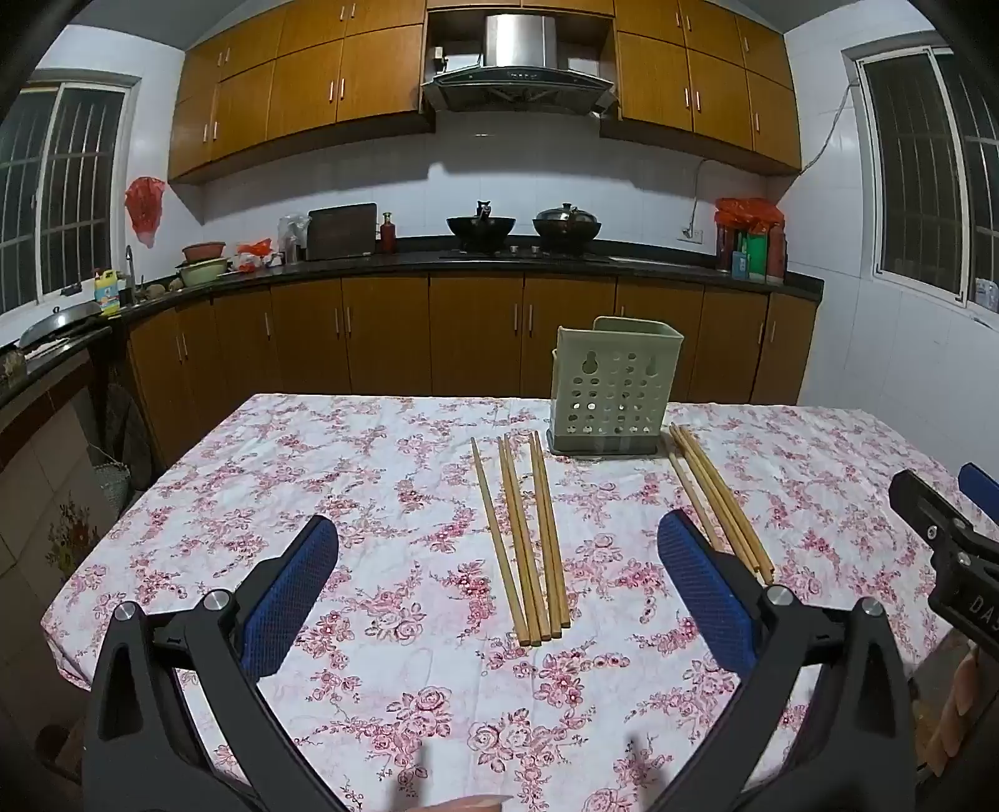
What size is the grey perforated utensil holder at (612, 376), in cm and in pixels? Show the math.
True size ≈ 15.7 cm
Edges: (612, 454), (619, 317)
Apparent size = √((619 - 612)² + (454 - 317)²) = 137 px
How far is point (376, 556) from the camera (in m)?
0.278
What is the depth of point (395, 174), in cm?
177.3
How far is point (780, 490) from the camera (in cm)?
34.5
